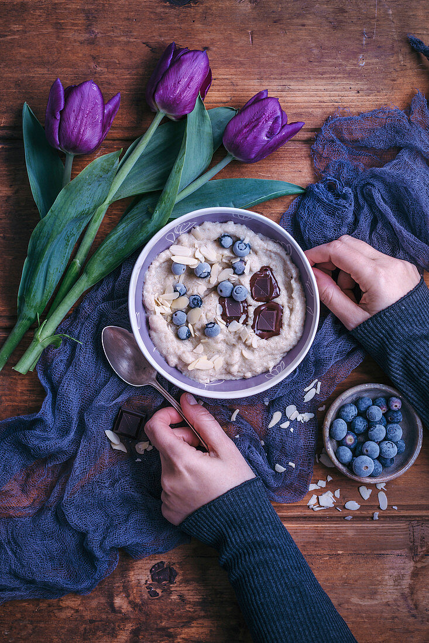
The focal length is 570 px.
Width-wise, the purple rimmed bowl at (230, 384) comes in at 145 mm.
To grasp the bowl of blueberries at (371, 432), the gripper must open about 81 mm.
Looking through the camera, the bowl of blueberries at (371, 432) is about 452 mm away.
